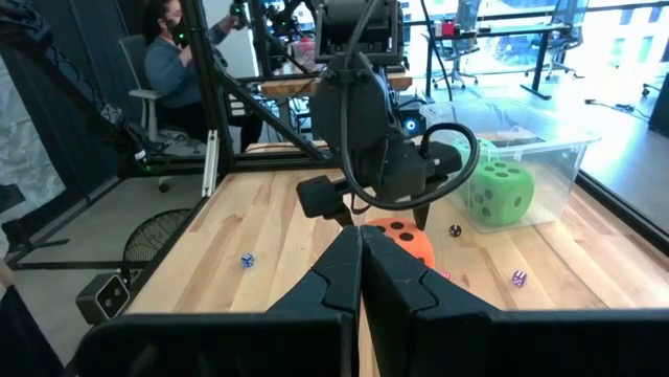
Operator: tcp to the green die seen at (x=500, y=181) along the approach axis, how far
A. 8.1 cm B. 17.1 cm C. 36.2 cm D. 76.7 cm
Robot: C
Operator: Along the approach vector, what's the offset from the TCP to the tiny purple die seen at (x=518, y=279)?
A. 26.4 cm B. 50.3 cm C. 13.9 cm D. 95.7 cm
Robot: A
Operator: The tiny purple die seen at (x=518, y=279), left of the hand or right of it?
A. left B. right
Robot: B
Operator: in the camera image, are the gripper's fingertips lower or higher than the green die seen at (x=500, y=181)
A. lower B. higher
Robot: A
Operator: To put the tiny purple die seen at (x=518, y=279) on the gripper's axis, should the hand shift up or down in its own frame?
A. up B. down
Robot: B
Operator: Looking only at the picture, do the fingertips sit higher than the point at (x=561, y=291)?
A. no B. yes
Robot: B
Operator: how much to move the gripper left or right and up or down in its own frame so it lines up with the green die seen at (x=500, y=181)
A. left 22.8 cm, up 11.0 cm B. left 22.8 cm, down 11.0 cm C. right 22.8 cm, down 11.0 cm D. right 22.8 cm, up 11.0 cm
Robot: C
